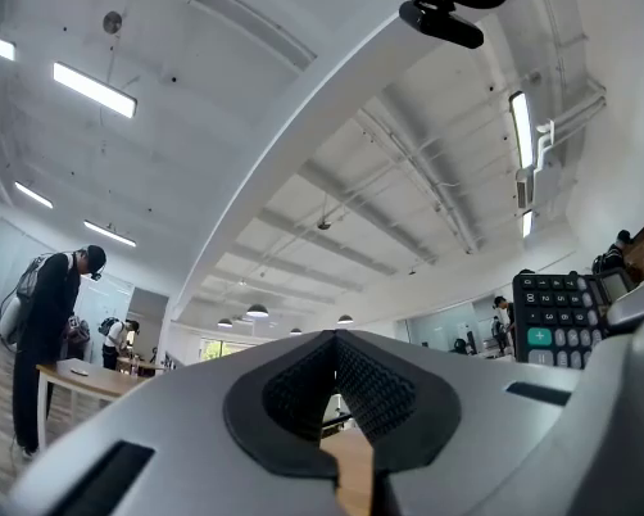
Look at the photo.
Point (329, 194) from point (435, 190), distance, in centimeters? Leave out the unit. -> 171.0
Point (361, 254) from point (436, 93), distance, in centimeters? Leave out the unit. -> 408.7
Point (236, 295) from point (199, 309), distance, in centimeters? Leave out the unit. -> 151.2
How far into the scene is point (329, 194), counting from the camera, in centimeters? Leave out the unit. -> 290.1
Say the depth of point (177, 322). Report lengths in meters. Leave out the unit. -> 5.796
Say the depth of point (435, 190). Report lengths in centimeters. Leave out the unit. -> 265.8
